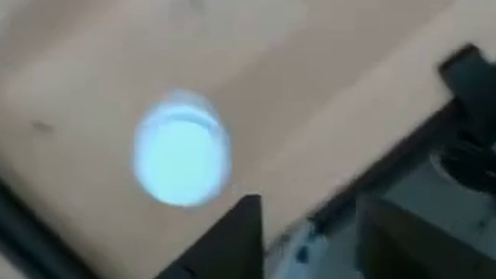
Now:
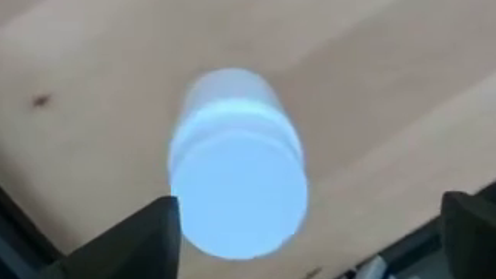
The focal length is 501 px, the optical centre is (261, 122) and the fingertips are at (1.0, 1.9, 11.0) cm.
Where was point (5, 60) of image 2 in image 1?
[15, 102]
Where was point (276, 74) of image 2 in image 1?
[211, 91]
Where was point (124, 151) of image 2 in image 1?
[105, 158]
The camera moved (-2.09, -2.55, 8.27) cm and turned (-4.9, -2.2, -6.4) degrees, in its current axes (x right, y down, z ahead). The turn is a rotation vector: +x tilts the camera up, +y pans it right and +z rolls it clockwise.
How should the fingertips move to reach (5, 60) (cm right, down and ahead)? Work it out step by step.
Match in image 1: (15, 102)
Lens distortion: small
With the camera's turn undone = (15, 102) rotated by (4.9, 2.2, 6.4) degrees = (42, 34)
Disparity in x = 42 − 5 = 37 px
Pixels from centre = 42 − 261 = -219 px
Depth = (focal length × move right − pixels from centre × move ahead) ÷ disparity = (501 × (-2.09) − (-219) × 8.27) ÷ 37 = (-1047.09 − (-1811.13)) ÷ 37 = 764.04 ÷ 37 = 20.6 cm
Right of the camera = (x − centre x) × depth ÷ focal length = (5 − 261) × 20.6 ÷ 501 = -10.5 cm
Down from the camera = (y − centre y) × depth ÷ focal length = (60 − 122) × 20.6 ÷ 501 = -2.5 cm
Offset = (right, down, depth) − fingertips = (-10.5, -2.5, 20.6) − (1.0, 1.9, 11.0) = (-11.5, -4.4, 9.6) cm
Between the fingers? no
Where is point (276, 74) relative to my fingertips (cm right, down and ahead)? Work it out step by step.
Match in image 1: (211, 91)
Lens distortion: small
With the camera's turn undone = (211, 91) rotated by (4.9, 2.2, 6.4) degrees = (236, 44)
Disparity in x = 236 − 276 = -40 px
Pixels from centre = 236 − 261 = -25 px
Depth = (focal length × move right − pixels from centre × move ahead) ÷ disparity = (501 × (-2.09) − (-25) × 8.27) ÷ (-40) = (-1047.09 − (-206.75)) ÷ (-40) = -840.34 ÷ (-40) = 21.0 cm
Right of the camera = (x − centre x) × depth ÷ focal length = (276 − 261) × 21.0 ÷ 501 = 0.6 cm
Down from the camera = (y − centre y) × depth ÷ focal length = (74 − 122) × 21.0 ÷ 501 = -2.0 cm
Offset = (right, down, depth) − fingertips = (0.6, -2.0, 21.0) − (1.0, 1.9, 11.0) = (-0.4, -3.9, 10.0) cm
Between the fingers? no
